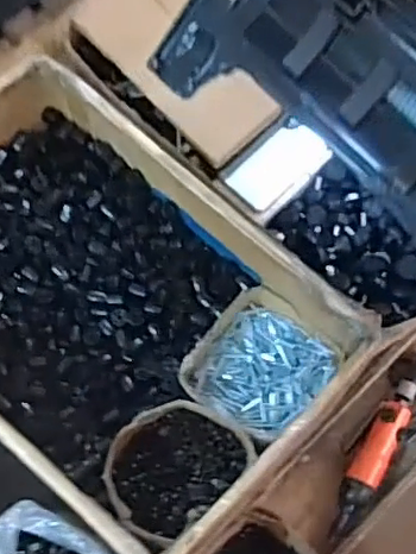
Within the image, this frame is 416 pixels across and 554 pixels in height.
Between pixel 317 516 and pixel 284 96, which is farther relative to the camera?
pixel 317 516

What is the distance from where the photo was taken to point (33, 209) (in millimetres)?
893

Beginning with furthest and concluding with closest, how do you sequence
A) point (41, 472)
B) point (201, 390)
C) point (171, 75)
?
point (201, 390) → point (171, 75) → point (41, 472)

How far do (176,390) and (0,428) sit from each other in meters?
0.222

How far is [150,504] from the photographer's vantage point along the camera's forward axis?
773mm

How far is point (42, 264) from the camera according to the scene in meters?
0.885

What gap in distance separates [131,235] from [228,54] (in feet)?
0.813

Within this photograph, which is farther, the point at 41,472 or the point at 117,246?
the point at 117,246

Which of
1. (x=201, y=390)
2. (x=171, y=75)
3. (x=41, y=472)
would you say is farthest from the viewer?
(x=201, y=390)

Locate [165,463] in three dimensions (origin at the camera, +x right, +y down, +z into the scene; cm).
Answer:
(-5.0, 21.8, 79.4)

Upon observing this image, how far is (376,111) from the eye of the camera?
0.648 meters

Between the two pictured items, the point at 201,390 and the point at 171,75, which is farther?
the point at 201,390

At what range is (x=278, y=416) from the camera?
2.607 feet

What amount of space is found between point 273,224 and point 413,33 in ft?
1.029

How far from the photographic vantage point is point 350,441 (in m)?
0.881

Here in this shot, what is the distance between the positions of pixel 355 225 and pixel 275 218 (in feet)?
0.329

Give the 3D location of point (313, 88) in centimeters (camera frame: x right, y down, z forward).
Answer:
(9.4, -16.2, 67.6)

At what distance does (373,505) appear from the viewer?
842 millimetres

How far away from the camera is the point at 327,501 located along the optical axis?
2.809 ft

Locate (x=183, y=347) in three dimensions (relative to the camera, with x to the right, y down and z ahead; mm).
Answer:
(-30, 88, 849)

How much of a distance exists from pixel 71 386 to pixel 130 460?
122 millimetres

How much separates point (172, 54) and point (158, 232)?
0.219 metres

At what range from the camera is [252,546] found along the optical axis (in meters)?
0.789
